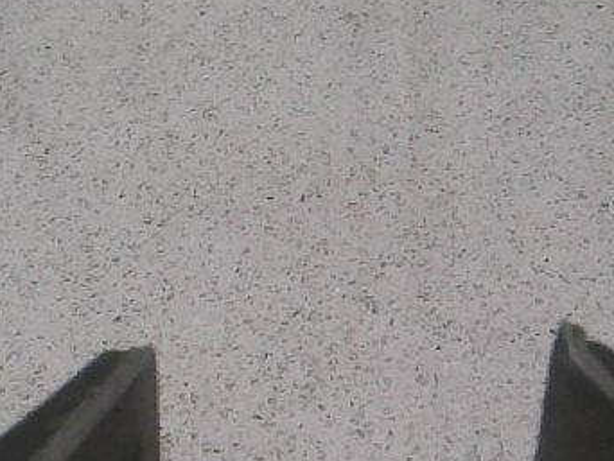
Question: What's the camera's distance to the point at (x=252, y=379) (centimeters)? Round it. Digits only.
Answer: 32

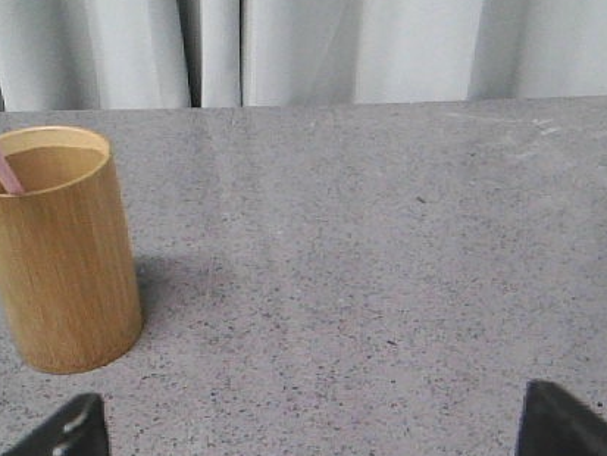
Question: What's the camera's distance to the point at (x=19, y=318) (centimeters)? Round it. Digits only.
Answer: 42

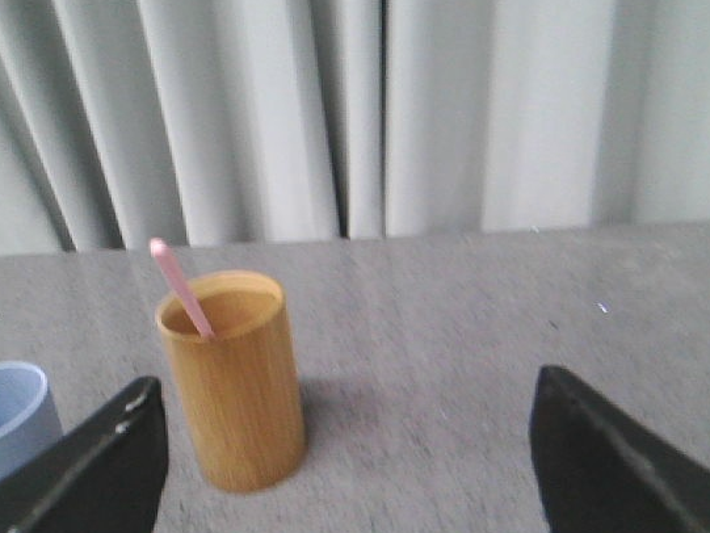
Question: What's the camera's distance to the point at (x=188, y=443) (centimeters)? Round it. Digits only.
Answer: 50

